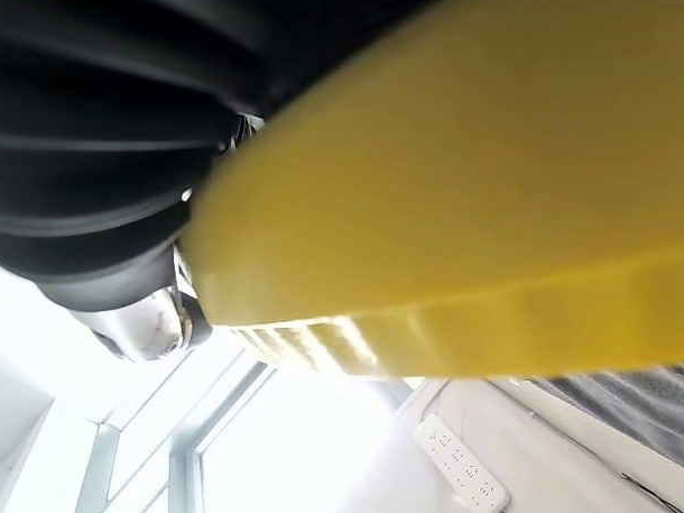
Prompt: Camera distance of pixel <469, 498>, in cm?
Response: ~68.0 cm

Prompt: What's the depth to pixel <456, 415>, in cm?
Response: ~77.6 cm

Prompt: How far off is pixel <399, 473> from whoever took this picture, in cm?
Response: ~79.0 cm

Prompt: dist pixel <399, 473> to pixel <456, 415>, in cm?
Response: ~18.5 cm

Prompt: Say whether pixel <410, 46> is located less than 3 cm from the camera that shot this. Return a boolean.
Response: False

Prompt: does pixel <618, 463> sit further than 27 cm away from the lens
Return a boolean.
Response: True

